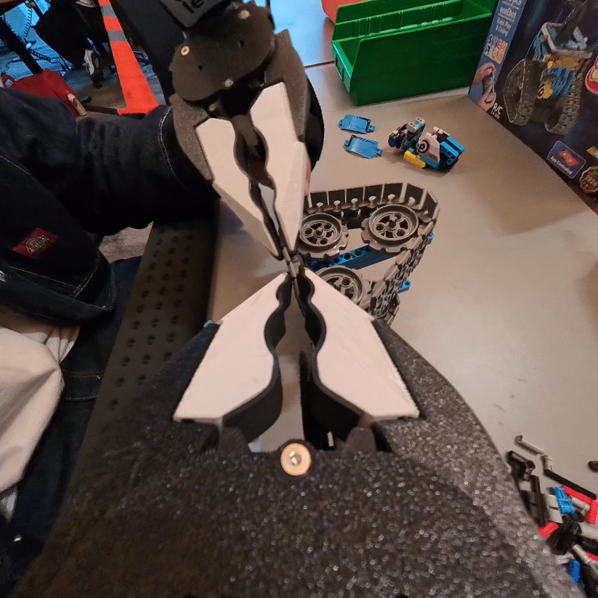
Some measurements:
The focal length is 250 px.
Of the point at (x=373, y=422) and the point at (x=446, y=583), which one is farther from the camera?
the point at (x=373, y=422)
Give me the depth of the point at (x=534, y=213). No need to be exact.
approx. 33 centimeters
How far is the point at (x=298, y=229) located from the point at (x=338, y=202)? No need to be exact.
approx. 5 centimeters
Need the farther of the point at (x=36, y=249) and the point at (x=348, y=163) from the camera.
the point at (x=348, y=163)
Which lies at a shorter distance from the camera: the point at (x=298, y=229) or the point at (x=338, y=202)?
the point at (x=298, y=229)
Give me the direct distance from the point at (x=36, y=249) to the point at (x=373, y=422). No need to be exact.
approx. 40 centimeters
